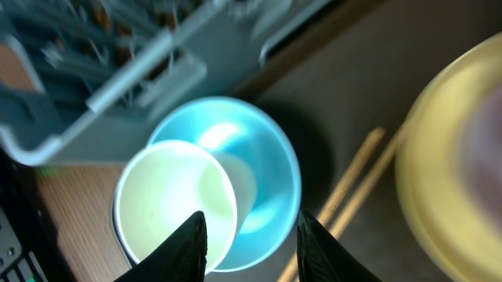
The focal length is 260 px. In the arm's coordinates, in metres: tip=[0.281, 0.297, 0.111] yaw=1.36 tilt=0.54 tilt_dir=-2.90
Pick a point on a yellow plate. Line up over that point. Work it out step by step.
Yellow plate: at (456, 232)
Where the gripper would land: (280, 197)
Gap right in the image ≈ 0.119 m
Gap up in the image ≈ -0.025 m
Image right, in the arm's axes = (cos(yaw), sin(yaw)) = (cos(1.36), sin(1.36)) = (0.209, 0.978)
Image up, in the arm's axes = (-sin(yaw), cos(yaw)) = (-0.978, 0.209)
Move = gap right × image right + gap up × image up = 0.119 × (0.209, 0.978) + (-0.025) × (-0.978, 0.209) = (0.049, 0.111) m
Target = tip + move = (0.281, 0.297) + (0.049, 0.111) = (0.330, 0.408) m
Distance to move = √(0.049² + 0.111²) = 0.121 m
Already lined up (within 0.02 m)? 0.121 ≥ 0.02, so no
